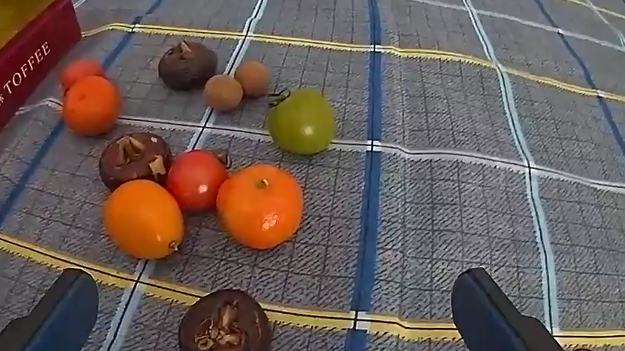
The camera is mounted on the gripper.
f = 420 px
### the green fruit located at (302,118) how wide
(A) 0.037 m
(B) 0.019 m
A

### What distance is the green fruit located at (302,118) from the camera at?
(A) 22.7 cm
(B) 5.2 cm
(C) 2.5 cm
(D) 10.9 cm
A

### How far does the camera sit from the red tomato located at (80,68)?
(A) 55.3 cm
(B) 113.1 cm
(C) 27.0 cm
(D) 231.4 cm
C

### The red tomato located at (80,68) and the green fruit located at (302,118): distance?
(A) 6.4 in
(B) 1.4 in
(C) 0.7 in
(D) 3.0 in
A

